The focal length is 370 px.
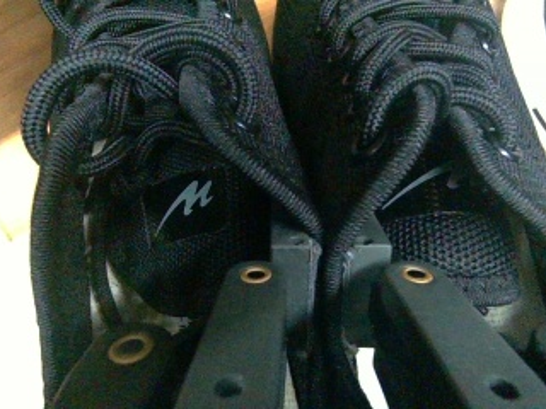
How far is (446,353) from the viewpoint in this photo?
54 millimetres

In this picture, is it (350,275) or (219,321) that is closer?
(219,321)

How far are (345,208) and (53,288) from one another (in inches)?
2.71

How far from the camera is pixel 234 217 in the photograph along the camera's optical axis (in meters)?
0.10

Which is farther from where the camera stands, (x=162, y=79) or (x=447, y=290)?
(x=162, y=79)

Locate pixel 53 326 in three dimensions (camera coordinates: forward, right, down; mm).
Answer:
(84, -49, 27)

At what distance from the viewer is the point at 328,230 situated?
87 mm

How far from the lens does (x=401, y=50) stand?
9.4cm

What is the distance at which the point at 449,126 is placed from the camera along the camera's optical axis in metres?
0.09

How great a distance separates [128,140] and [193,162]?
0.02m

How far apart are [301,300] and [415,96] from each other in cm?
5.3

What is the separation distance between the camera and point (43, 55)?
23.4 centimetres

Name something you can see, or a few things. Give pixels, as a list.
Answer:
- black shoes [277,171]

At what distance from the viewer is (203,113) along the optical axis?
0.275 ft

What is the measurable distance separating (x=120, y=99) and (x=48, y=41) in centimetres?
19.5

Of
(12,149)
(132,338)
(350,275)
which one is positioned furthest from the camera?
(12,149)

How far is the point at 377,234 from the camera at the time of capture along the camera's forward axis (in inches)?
3.33

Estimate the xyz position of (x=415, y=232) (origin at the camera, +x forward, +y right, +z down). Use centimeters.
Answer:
(9.2, 3.6, 0.7)
